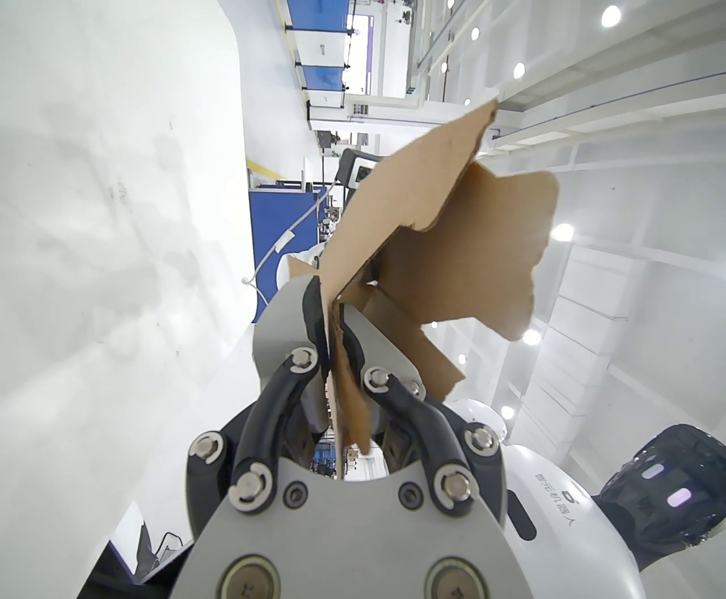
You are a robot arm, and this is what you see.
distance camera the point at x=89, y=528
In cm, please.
19.2 cm or so.
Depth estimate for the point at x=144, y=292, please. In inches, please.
Somewhere near 10.8 in.
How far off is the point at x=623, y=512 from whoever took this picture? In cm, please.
40.5 cm or so.
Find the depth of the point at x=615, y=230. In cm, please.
I'd say 372.9 cm.
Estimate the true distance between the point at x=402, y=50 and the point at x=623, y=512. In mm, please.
roughly 8078 mm
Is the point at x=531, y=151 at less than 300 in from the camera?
yes
